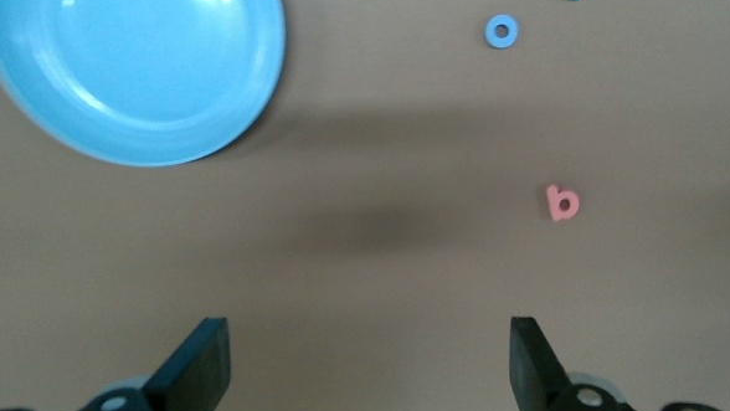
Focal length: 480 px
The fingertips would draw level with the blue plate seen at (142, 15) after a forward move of 19.3 centimeters.
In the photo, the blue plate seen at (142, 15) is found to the left of the gripper.
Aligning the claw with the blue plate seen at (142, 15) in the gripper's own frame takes 17.7 centimeters left and 14.0 centimeters up.
